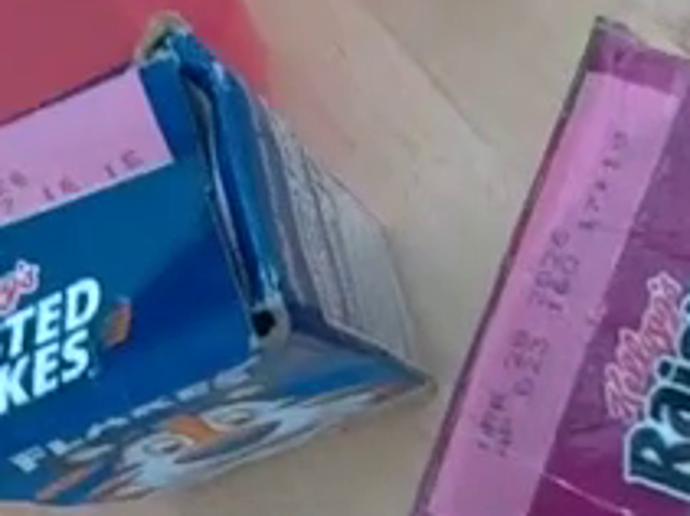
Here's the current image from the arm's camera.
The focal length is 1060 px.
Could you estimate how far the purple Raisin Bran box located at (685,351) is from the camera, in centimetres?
11.7 centimetres
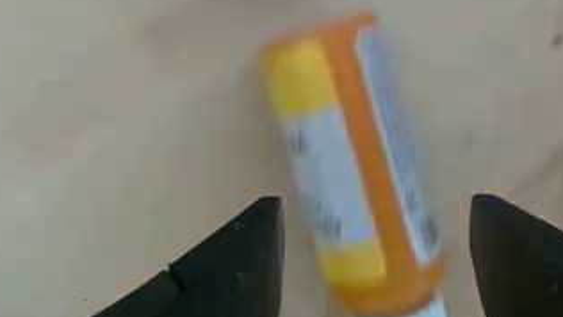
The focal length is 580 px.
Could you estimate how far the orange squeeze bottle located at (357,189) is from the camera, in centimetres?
14.0 centimetres
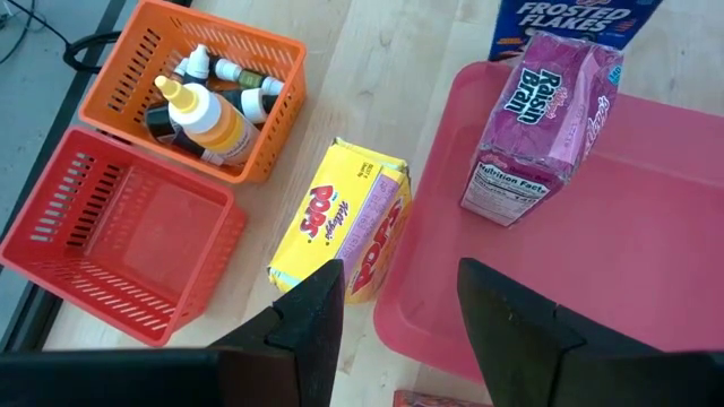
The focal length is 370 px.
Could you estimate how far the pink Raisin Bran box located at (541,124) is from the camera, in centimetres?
16.3 centimetres
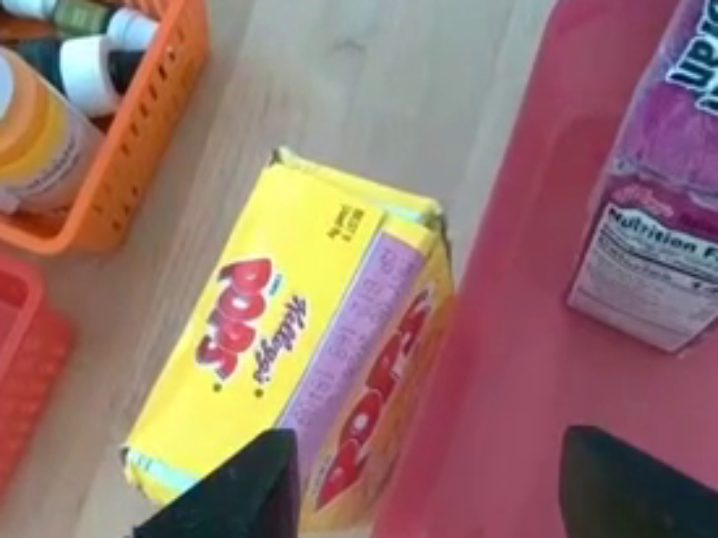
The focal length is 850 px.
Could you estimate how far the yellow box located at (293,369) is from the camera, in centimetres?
15.8 centimetres
